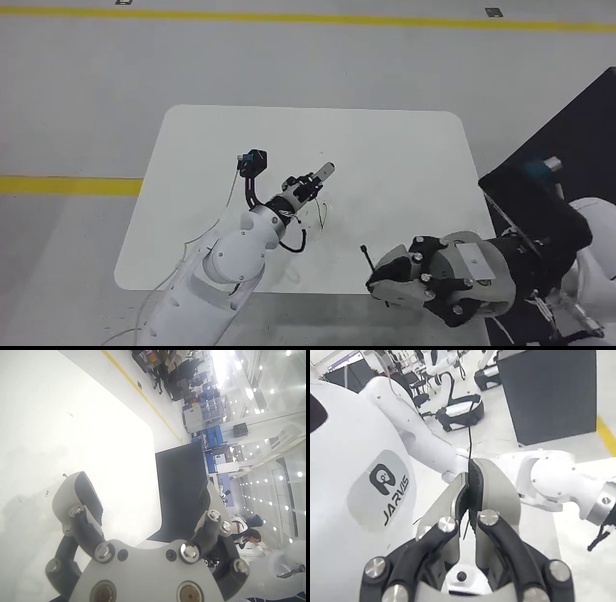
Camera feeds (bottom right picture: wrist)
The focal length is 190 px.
[INFO] nearer to lens (the point at 551,387 / the point at 594,440): the point at 551,387
[INFO] camera range to the point at 322,552: 14.7 centimetres
[INFO] depth to the point at 537,487: 32.4 centimetres
[INFO] estimated depth of the point at 325,448: 17.0 centimetres
[INFO] est. distance the point at 322,552 to the point at 356,497: 5.3 centimetres
